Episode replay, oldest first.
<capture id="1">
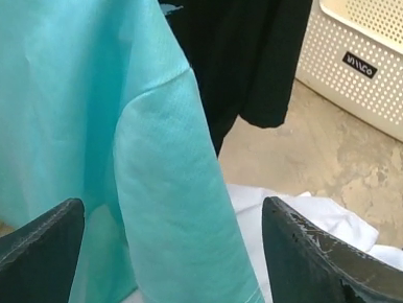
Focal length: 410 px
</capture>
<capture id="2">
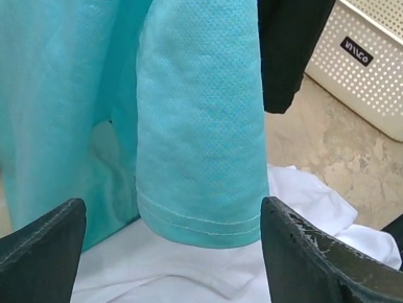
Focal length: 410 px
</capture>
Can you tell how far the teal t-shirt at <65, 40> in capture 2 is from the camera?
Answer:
0.185 m
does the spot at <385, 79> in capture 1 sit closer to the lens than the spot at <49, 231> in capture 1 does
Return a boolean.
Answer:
false
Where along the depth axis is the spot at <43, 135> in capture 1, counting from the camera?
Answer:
0.193 m
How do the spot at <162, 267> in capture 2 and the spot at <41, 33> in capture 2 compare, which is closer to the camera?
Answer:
the spot at <41, 33> in capture 2
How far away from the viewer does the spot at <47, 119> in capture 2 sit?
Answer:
0.211 m
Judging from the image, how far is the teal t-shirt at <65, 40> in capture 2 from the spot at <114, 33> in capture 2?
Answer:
0.023 m
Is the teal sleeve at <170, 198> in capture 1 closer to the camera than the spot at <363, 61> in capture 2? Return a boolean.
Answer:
true
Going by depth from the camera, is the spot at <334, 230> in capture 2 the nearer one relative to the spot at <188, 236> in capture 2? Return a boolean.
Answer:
false
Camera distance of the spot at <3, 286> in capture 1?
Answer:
0.084 m
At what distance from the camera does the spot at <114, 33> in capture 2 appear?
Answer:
0.186 m
